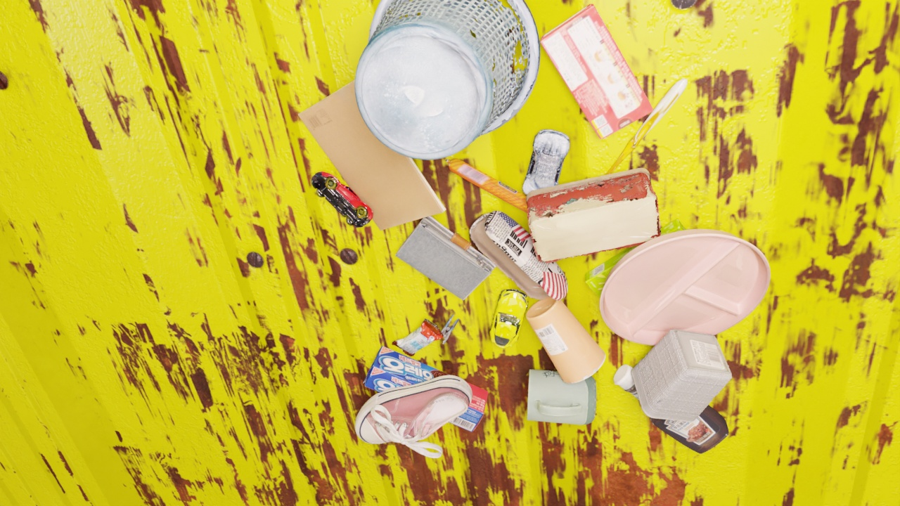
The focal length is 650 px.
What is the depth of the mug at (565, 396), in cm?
102.6
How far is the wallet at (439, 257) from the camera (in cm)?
97.5
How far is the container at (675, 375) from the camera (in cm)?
94.9
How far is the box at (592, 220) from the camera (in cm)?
86.3
